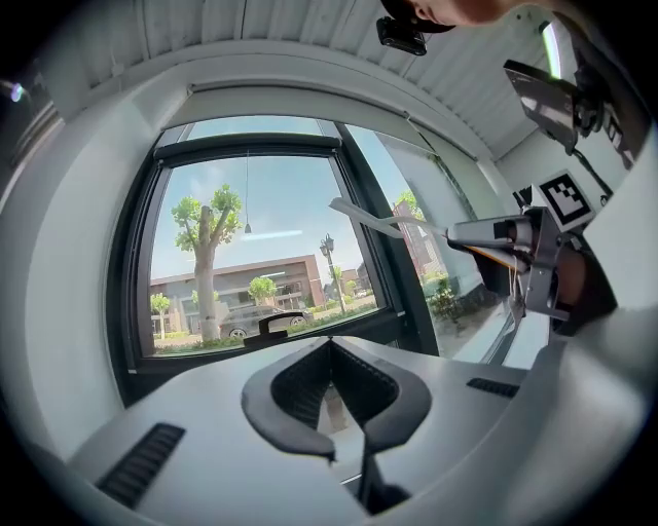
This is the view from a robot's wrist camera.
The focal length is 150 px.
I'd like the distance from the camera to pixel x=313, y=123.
66.7 centimeters
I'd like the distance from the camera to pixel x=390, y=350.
7.9 centimeters
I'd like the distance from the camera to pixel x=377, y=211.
53.1 centimeters
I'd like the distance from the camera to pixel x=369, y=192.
55.3 centimeters
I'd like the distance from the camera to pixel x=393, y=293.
47.5 centimeters
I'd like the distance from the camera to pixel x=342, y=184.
62.7 centimeters
